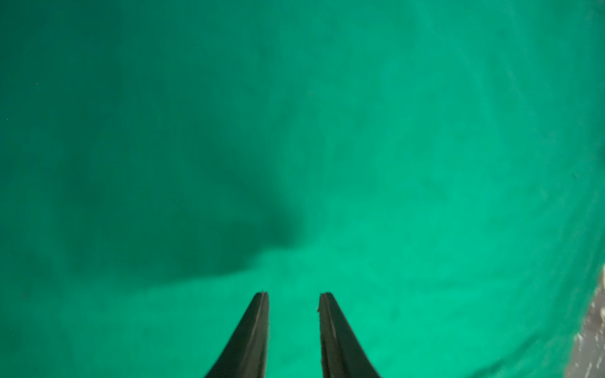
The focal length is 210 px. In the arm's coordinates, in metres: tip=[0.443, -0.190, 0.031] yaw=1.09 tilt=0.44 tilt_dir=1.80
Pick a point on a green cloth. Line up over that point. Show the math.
Green cloth: at (297, 148)
Spot straight below the gripper: (282, 274)
Offset right in the picture ≈ 0.007 m
Offset up in the picture ≈ 0.065 m
Picture right, in the arm's axes = (cos(yaw), sin(yaw)) = (cos(1.09), sin(1.09)) = (0.462, 0.887)
Picture up, in the arm's axes = (-sin(yaw), cos(yaw)) = (-0.887, 0.462)
Move = offset right × picture right + offset up × picture up = 0.007 × (0.462, 0.887) + 0.065 × (-0.887, 0.462) = (-0.054, 0.036) m
Goal = tip + move = (0.443, -0.190) + (-0.054, 0.036) = (0.389, -0.154) m
Length of the move = √((-0.054)² + 0.036²) = 0.065 m
Lined up before the move (within 0.02 m)? 0.065 ≥ 0.02, so no
